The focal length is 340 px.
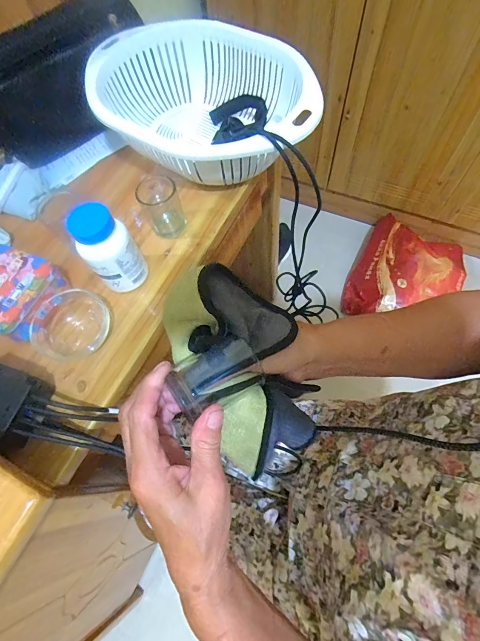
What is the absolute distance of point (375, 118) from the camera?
0.969 meters

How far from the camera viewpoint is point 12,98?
486mm

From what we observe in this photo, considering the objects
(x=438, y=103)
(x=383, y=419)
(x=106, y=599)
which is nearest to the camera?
(x=383, y=419)

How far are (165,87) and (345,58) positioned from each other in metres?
0.550

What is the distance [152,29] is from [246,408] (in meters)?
0.578

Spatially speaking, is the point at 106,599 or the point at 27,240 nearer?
the point at 27,240

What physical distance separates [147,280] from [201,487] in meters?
0.290

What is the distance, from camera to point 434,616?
0.665ft

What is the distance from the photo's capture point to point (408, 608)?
8.69 inches

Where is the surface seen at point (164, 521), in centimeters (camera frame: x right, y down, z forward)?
(-5.1, 13.6, 22.6)

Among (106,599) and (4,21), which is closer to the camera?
(4,21)

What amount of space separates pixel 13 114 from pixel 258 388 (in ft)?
1.799

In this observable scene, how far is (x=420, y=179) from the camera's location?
1.085m

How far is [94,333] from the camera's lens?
1.387 ft

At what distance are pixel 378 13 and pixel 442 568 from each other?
0.959 meters

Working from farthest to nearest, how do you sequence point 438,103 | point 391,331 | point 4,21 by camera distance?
point 438,103, point 4,21, point 391,331

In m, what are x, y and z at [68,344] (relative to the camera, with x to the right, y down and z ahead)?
(-0.212, 0.030, 0.413)

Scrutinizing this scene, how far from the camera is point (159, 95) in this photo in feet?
1.818

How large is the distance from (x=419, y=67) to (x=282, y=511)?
105.5 cm

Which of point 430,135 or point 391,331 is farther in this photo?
point 430,135

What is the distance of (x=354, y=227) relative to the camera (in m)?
1.297

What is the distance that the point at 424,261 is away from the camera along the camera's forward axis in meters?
1.023

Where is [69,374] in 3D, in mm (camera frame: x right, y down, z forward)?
(-205, 65, 401)
